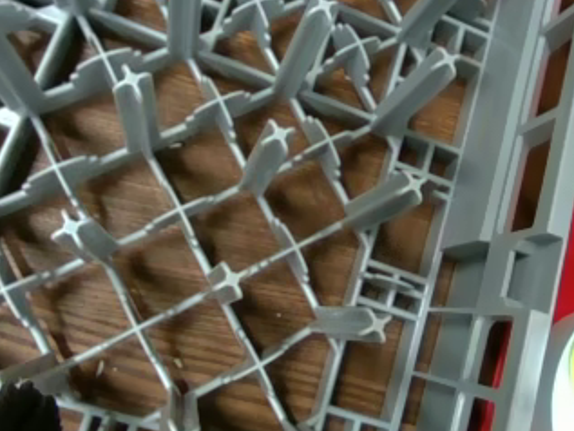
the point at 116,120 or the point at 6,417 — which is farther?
the point at 116,120

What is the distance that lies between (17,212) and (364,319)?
0.529 feet

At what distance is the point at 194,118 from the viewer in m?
0.27

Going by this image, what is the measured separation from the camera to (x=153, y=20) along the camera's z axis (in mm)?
294

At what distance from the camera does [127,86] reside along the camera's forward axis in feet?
0.64

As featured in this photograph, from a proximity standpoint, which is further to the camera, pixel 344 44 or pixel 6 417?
pixel 344 44

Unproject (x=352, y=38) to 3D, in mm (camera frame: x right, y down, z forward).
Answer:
(32, -86, 284)

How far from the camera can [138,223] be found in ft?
0.92

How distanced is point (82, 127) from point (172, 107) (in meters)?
0.04

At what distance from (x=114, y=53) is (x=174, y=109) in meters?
0.04

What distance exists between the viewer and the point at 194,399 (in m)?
0.26

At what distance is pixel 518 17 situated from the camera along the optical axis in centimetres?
28.9

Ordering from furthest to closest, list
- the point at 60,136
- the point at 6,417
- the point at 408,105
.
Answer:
1. the point at 60,136
2. the point at 408,105
3. the point at 6,417

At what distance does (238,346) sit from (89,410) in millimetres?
68

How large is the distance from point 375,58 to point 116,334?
18.6 cm

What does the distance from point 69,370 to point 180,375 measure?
0.05 metres

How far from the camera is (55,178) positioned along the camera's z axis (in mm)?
256

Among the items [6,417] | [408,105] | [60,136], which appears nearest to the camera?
[6,417]

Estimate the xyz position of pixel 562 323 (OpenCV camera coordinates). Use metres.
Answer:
(0.147, 0.058, 0.300)

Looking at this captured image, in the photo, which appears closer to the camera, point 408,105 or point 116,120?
point 408,105

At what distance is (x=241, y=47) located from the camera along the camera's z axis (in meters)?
0.30

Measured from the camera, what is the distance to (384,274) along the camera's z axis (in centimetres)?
28.7

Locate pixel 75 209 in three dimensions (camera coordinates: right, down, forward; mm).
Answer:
(-95, -3, 275)
